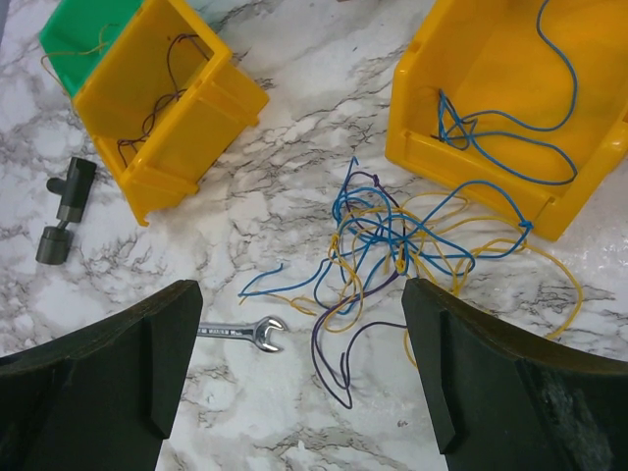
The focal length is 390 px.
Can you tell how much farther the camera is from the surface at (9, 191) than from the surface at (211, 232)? ~0.176 metres
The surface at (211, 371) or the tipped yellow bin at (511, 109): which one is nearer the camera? The tipped yellow bin at (511, 109)
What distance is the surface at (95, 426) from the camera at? ~0.079 metres
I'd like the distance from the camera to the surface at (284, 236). ~0.330 metres
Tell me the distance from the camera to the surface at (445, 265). ~0.268 metres
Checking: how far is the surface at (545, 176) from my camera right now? ~0.246 metres
